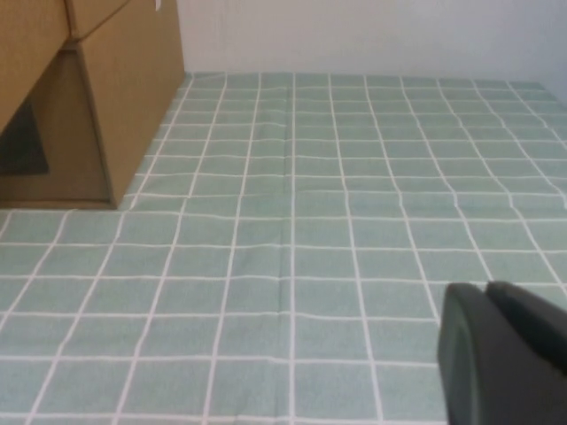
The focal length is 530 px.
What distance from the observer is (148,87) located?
56.8cm

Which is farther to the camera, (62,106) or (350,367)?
(62,106)

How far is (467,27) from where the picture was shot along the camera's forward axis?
702 millimetres

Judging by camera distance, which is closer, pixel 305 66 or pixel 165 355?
pixel 165 355

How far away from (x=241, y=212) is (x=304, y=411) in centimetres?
20.9

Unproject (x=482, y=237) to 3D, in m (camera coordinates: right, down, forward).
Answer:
(0.166, 0.016, 0.433)

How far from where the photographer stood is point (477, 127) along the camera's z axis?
611mm

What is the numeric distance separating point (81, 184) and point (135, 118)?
96mm

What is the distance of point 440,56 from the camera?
72.6cm

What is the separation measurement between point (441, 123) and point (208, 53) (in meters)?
0.33

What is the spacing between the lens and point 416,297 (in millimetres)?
374

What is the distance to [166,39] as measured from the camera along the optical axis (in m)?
0.65

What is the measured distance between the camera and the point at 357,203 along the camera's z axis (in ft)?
1.57

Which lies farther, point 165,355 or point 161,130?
point 161,130

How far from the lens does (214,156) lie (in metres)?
0.56

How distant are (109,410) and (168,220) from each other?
191mm

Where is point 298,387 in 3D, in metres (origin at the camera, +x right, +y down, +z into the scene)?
(0.013, 0.097, 0.309)
